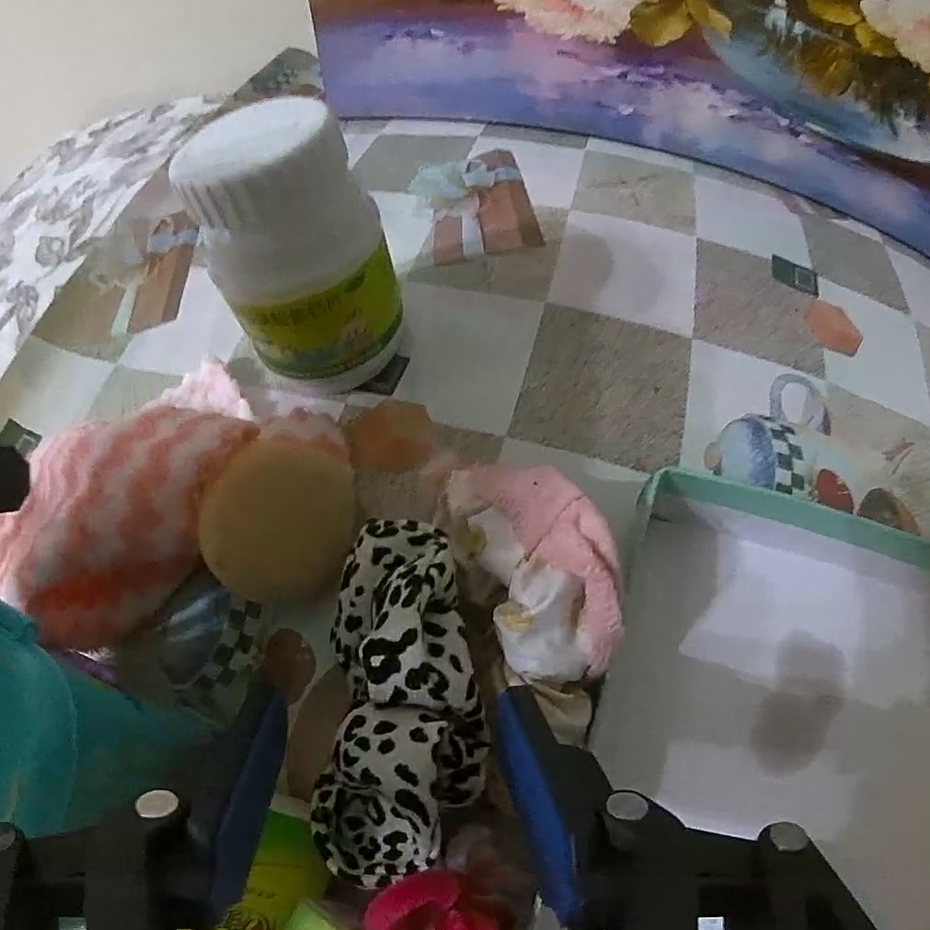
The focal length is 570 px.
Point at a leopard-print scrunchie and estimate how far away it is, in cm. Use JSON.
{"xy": [404, 692], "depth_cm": 11.7}
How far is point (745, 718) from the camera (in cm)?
13.9
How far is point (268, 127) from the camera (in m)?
0.123
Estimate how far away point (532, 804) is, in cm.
8.6
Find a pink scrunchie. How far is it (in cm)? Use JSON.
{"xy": [441, 922], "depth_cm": 11.0}
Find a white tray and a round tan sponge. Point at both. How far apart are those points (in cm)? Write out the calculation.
White tray: at (836, 673), depth ≈ 13.5 cm
Round tan sponge: at (280, 517), depth ≈ 15.8 cm
Offset in the image plane ≈ 18.0 cm
Depth offset = 15.8 - 13.5 = 2.3 cm
Total distance = √(offset in the image plane² + depth offset²) = √(18.0² + 2.3²) = 18.1 cm
